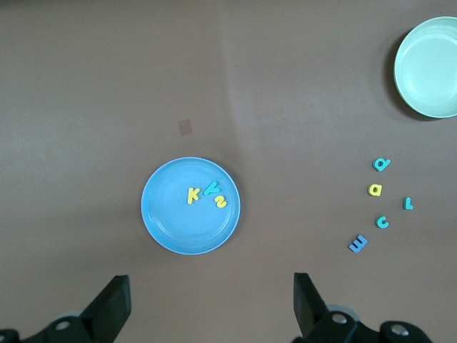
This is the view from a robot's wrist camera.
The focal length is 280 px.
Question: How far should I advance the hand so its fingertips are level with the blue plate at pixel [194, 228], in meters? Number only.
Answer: 0.404

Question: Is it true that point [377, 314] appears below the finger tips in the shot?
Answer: yes

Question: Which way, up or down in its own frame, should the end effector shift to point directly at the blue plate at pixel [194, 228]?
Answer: down

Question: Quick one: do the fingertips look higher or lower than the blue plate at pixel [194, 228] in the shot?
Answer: lower

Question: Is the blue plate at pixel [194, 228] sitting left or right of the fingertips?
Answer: left

